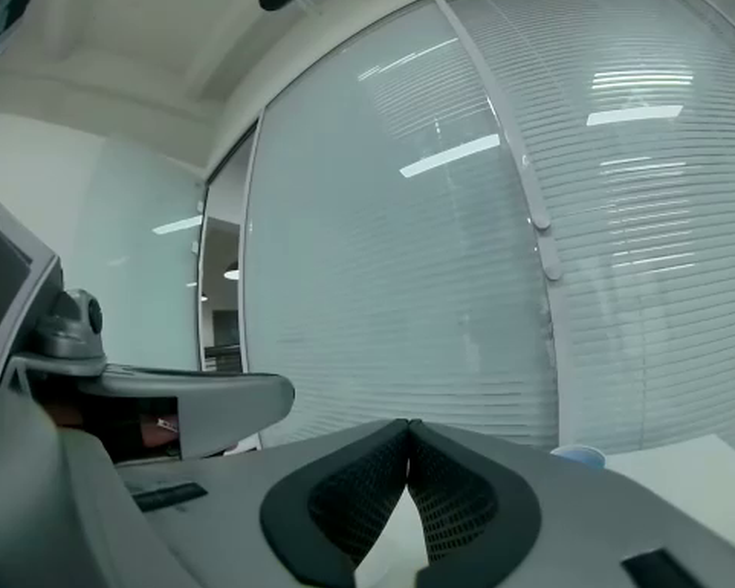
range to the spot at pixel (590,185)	28.8 cm
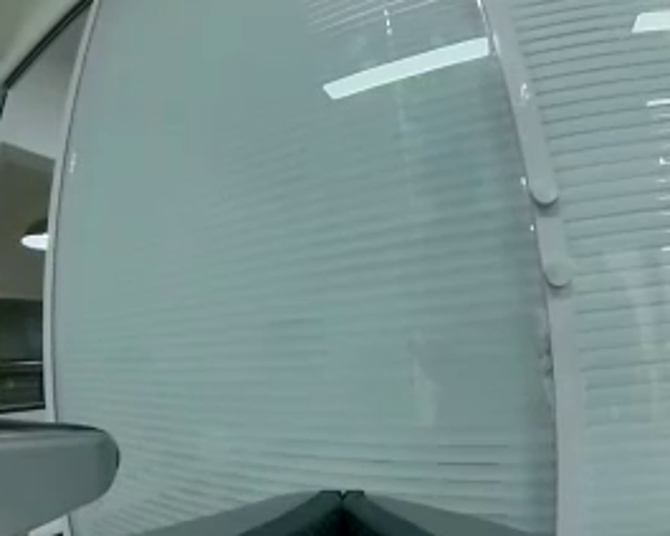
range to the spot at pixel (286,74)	61.7 cm
